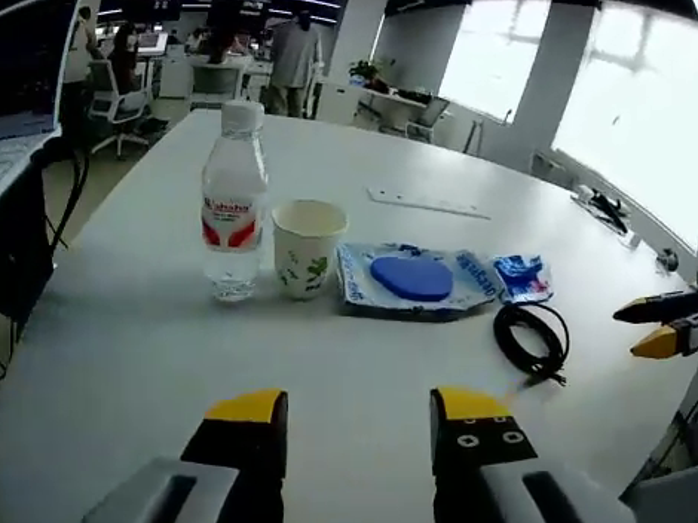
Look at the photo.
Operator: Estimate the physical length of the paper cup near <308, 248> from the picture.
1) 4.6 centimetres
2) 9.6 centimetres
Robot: 2)
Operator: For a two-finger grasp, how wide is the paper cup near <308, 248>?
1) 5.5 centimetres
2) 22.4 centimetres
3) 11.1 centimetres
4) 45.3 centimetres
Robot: 1)
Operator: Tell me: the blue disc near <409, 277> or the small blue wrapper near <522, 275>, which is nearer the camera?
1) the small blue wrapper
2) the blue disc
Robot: 2)
